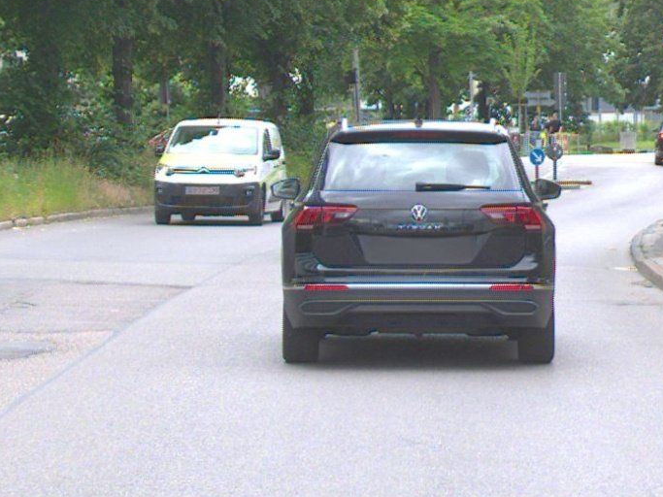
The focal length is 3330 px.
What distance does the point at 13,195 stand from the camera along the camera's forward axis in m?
52.1

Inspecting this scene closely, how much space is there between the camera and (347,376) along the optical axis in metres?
21.6

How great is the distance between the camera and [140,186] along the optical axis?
2413 inches

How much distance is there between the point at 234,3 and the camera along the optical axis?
7700 centimetres

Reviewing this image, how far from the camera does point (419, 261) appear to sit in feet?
69.0

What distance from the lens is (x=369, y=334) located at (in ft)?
68.7

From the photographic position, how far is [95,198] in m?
57.0

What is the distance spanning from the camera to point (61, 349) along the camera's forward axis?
25.1 metres

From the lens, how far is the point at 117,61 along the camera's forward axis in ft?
256
